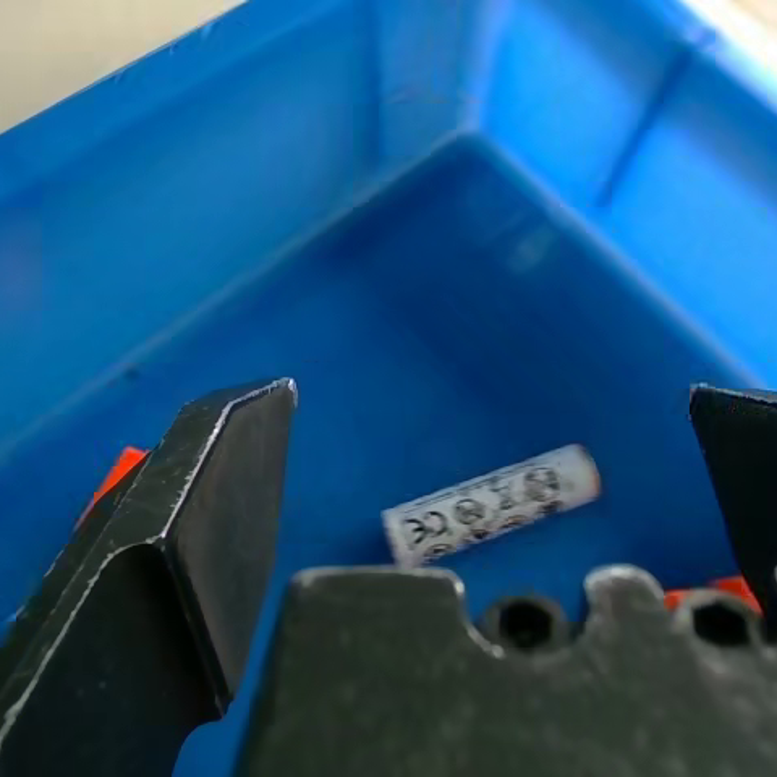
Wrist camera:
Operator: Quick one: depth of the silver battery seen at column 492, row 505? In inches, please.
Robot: ~6.6 inches.
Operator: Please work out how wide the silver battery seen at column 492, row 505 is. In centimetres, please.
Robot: ~1.6 centimetres.
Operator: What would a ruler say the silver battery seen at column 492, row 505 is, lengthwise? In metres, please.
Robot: ~0.060 metres.
